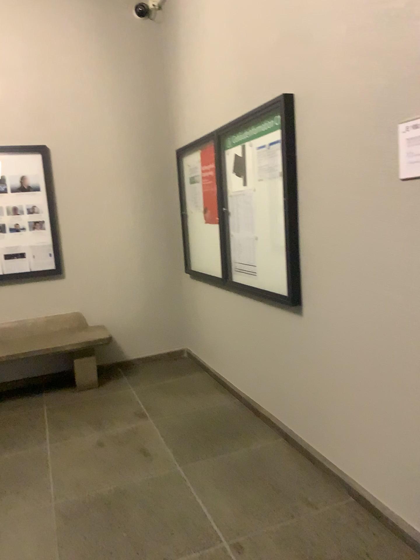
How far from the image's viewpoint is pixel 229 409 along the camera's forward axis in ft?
11.1

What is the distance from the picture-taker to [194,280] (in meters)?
4.29

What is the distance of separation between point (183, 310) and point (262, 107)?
243 centimetres

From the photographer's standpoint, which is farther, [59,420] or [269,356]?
[59,420]

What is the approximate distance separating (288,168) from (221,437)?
1.71 m

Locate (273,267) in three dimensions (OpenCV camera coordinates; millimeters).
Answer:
(398, -43, 2879)

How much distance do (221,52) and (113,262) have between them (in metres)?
2.08

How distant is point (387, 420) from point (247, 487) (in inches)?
33.2

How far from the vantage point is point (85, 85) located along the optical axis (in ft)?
13.5

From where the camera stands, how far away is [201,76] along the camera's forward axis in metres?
3.63

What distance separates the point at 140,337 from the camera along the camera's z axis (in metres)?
4.54

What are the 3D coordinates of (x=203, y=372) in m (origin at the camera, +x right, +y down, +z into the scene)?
(-0.05, 0.89, 4.23)

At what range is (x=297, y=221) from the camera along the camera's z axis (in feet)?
8.20

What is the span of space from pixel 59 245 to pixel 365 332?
295cm

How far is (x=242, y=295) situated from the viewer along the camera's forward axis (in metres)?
3.36

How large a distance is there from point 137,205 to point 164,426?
2.11 metres

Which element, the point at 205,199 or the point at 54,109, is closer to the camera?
the point at 205,199

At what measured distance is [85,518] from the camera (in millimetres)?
2258

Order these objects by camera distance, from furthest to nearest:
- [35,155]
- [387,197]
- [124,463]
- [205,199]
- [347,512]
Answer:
1. [35,155]
2. [205,199]
3. [124,463]
4. [347,512]
5. [387,197]

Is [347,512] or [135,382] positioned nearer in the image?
[347,512]

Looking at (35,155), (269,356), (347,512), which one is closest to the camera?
(347,512)

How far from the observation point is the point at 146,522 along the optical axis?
7.21 ft

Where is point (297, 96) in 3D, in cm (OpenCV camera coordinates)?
(46, -91, 240)
